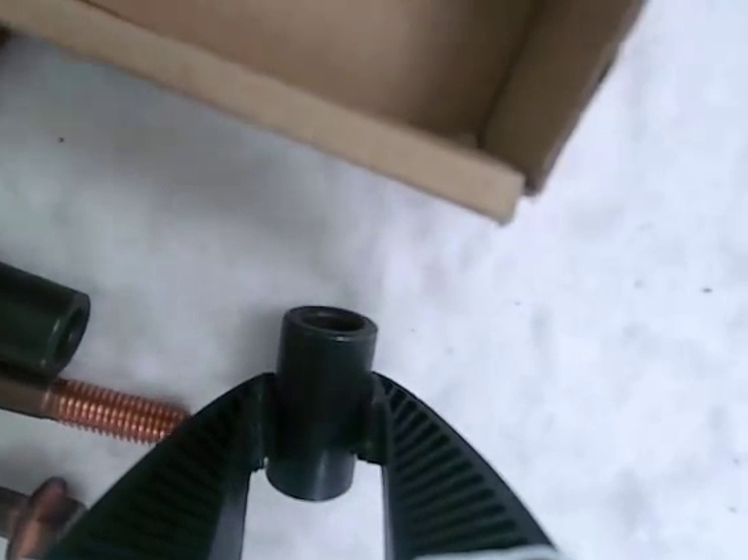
the black sleeve at (325, 362) measured length:
3.9 cm
required jaw opening for the black sleeve at (325, 362):
1.9 cm
distance from camera to the black sleeve at (325, 362):
11.1 cm
